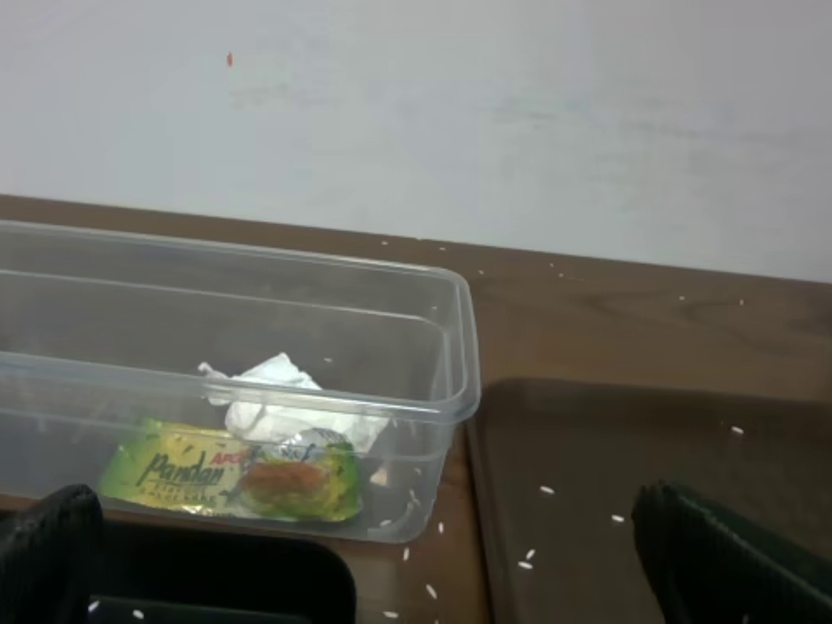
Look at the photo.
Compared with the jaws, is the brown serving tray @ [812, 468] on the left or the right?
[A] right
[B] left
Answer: A
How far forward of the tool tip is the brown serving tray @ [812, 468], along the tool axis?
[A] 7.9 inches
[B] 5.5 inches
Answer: A
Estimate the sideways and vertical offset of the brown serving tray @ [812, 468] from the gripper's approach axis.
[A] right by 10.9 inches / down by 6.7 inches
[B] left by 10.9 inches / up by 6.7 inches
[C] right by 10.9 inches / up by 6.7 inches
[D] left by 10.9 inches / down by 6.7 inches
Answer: A
